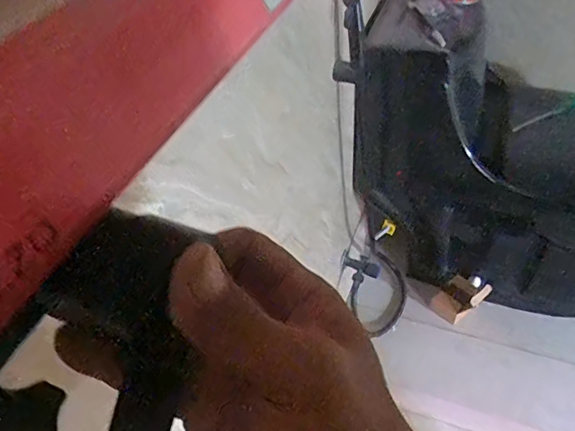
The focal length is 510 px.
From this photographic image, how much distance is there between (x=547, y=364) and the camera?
1.124m

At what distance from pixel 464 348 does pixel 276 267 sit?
1.044 metres

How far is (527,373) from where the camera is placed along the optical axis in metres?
1.115

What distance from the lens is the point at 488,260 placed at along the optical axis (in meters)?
1.153

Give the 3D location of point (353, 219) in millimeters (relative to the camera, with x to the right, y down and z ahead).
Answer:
(146, 8, 1110)

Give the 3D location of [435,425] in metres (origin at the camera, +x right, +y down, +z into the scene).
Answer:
(0.330, 0.466, 1.139)

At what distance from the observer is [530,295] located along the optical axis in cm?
122.3

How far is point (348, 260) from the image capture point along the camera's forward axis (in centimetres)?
109.9

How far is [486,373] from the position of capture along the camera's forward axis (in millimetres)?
1114

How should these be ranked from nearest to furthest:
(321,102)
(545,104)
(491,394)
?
(321,102) < (545,104) < (491,394)

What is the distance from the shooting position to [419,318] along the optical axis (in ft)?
3.902

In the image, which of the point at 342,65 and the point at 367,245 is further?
the point at 367,245

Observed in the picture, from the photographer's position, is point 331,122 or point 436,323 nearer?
point 331,122

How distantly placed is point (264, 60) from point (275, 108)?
75 mm

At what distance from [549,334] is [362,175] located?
1.872 ft

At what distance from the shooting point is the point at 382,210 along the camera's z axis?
113.6 cm

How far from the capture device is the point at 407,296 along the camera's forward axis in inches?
47.94

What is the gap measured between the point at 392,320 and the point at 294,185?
612 millimetres

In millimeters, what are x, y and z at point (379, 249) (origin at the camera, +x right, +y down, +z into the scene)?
(221, 81, 1216)

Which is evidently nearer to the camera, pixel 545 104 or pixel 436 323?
pixel 545 104

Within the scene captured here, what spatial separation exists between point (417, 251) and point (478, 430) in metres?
0.405

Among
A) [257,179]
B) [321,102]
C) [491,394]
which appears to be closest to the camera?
[257,179]

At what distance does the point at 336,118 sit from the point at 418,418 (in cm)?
71.8
